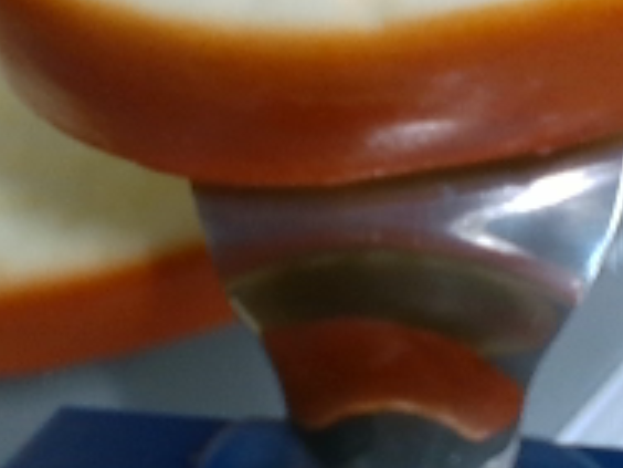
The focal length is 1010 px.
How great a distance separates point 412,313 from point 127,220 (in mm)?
35

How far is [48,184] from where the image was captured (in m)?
0.11

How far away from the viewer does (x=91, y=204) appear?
0.11 m

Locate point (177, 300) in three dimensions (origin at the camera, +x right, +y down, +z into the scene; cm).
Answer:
(-1.5, 0.8, 11.5)

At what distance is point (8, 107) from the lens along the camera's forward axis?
0.381 ft

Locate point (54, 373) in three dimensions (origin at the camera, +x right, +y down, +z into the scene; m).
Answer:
(-0.035, 0.019, 0.139)

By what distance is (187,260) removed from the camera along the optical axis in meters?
0.11

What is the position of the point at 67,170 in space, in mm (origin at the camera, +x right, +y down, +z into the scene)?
(-27, -7, 113)

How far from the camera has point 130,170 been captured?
0.369ft

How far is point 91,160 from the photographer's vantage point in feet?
0.37

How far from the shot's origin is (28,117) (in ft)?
0.38

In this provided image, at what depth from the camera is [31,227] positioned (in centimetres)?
11.1

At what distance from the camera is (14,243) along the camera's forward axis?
11.0cm

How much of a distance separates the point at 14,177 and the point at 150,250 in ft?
0.06
